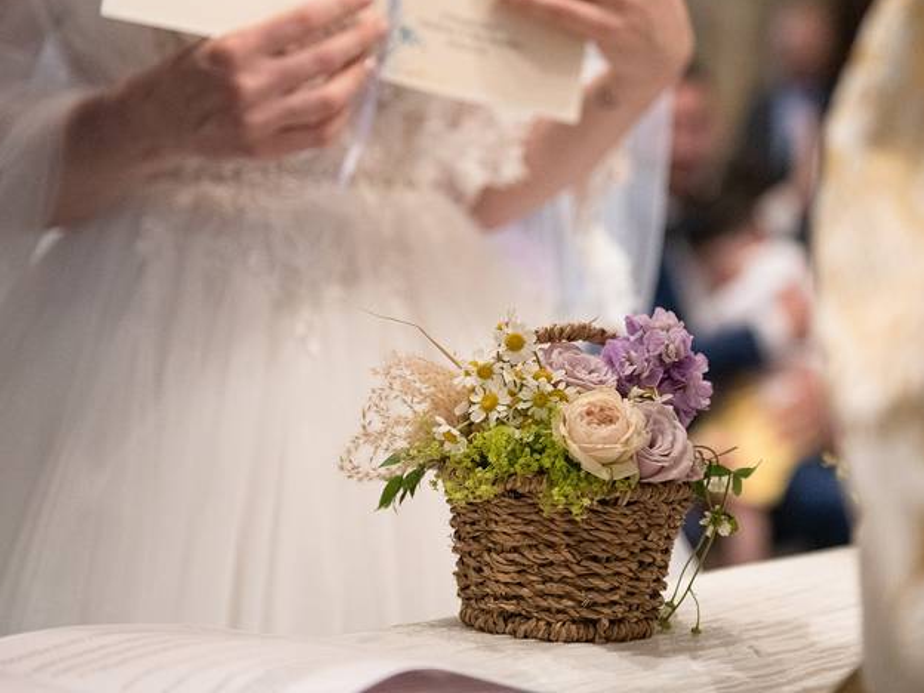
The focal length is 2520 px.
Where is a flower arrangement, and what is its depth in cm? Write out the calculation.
Position in the image: (558, 462)
Endpoints: (366, 406), (730, 513)
Apparent span = sqrt((730 - 366)^2 + (513 - 406)^2) = 379 px
Physical span ≈ 21.9 cm
Depth = focal length * physical span / apparent span = 2520 * 21.9 / 379 = 145.6 cm
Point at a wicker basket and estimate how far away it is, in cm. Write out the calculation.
Position in the image: (566, 554)
Endpoints: (477, 628), (684, 483)
Apparent span = sqrt((684 - 477)^2 + (628 - 483)^2) = 253 px
Physical span ≈ 14.5 cm
Depth = focal length * physical span / apparent span = 2520 * 14.5 / 253 = 144.4 cm
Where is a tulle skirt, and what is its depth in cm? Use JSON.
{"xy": [202, 421], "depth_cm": 176.2}
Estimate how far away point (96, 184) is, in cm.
179.6
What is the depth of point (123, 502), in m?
1.73
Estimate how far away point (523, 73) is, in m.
1.81
